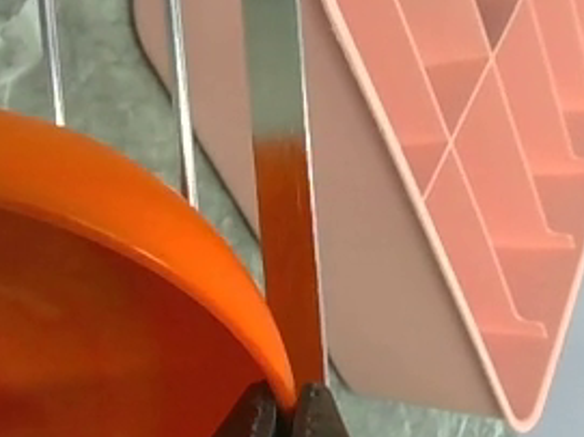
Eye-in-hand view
3D dist point <283, 201> to point <167, 175> - 0.144m
lens-to-point <147, 162> distance - 0.294m
viewer distance to point <283, 201> - 0.163m
depth of point <167, 175> - 0.301m
